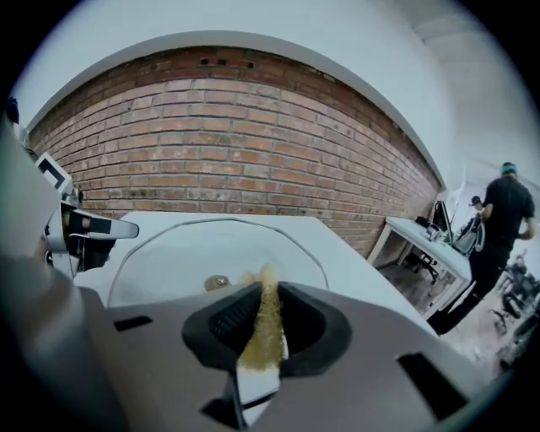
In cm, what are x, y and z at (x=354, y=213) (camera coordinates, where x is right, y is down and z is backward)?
(57.3, -2.7, -78.4)

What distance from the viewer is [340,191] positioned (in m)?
0.682

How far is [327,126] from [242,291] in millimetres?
717

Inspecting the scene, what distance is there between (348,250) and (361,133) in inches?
26.21

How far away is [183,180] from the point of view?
0.473 meters

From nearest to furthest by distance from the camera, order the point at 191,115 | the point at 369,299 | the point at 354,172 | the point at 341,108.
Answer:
the point at 369,299
the point at 191,115
the point at 341,108
the point at 354,172

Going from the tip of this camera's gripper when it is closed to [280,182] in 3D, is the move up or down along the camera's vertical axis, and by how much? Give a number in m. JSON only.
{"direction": "up", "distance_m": 0.217}

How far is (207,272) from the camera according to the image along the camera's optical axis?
0.234m

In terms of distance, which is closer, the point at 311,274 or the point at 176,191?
the point at 311,274

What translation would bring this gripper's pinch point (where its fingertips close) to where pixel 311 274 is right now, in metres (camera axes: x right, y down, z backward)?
(0.098, 0.074, -0.158)

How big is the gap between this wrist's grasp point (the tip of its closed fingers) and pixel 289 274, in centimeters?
17.6

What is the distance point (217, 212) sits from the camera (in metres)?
0.571

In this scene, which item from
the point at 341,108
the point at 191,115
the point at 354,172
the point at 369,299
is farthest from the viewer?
the point at 354,172

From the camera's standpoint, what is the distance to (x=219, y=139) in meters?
0.446

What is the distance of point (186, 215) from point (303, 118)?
633 mm

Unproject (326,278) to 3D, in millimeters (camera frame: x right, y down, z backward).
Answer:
(123, 135, -257)

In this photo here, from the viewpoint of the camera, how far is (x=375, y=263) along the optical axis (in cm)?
115.3

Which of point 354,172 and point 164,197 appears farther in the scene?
point 354,172

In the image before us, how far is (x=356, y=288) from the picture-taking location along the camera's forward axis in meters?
0.228

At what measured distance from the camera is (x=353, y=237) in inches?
35.02

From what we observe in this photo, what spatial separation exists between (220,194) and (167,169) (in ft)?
0.858

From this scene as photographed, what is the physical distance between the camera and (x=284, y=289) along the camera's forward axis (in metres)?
0.096

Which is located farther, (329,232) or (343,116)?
(343,116)

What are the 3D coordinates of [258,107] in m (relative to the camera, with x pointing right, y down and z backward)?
(-0.051, -0.449, -0.422)

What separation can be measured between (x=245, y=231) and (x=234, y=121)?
17.04 inches

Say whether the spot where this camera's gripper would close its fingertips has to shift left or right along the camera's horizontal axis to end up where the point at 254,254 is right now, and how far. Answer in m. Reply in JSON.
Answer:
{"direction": "left", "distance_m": 0.035}

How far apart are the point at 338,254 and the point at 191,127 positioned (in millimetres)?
697
